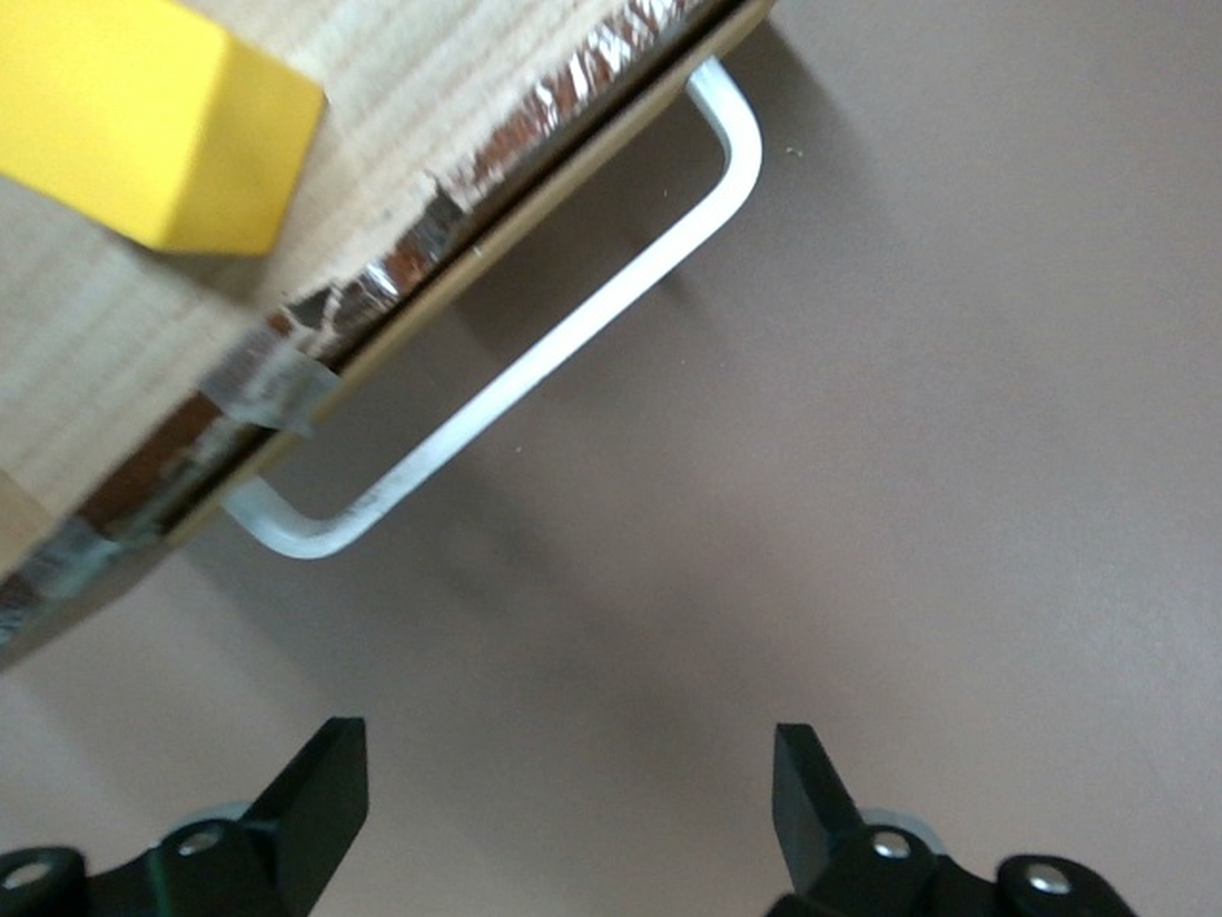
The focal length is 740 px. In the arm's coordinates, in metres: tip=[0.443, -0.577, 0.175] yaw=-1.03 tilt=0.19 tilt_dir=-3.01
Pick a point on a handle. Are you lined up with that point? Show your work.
Handle: pixel (518, 375)
Going straight down, the gripper lands at: (624, 497)
Offset right in the image ~ -0.016 m
Offset up in the image ~ 0.076 m
Image right, in the arm's axes = (cos(yaw), sin(yaw)) = (cos(-1.03), sin(-1.03)) = (0.515, -0.857)
Image up, in the arm's axes = (-sin(yaw), cos(yaw)) = (0.857, 0.515)
Move = offset right * image right + offset up * image up = -0.016 * (0.515, -0.857) + 0.076 * (0.857, 0.515) = (0.057, 0.053) m
Goal = tip + move = (0.443, -0.577) + (0.057, 0.053) = (0.500, -0.524) m
Length of the move = sqrt(0.057**2 + 0.053**2) = 0.078 m
Lined up (within 0.02 m)? 0.078 >= 0.02, so no
